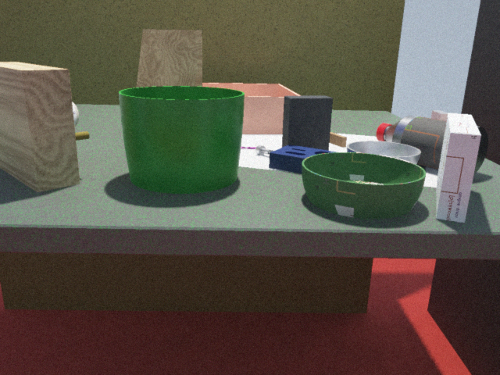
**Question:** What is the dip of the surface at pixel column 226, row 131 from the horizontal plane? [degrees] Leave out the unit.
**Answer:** 87

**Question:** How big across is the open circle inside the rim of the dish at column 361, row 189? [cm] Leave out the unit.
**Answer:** 12.9

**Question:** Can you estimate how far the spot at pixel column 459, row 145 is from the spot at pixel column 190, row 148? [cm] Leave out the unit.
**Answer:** 27.4

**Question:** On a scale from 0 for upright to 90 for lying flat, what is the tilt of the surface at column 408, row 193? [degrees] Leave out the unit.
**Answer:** 6

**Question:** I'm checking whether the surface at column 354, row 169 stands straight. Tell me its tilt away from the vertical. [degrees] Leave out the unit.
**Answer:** 13

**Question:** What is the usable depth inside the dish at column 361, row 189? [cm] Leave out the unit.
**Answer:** 3.4

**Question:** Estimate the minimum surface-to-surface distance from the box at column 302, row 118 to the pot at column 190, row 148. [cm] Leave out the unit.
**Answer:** 10.2

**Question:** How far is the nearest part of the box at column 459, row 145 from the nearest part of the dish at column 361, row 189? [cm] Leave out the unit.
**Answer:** 1.6

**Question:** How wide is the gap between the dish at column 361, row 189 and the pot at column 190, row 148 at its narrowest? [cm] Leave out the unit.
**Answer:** 8.2

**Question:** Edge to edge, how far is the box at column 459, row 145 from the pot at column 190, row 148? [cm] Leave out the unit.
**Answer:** 22.7

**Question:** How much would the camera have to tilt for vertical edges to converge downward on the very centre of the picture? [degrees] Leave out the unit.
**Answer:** 72

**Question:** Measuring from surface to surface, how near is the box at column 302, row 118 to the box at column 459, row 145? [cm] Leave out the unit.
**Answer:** 17.3

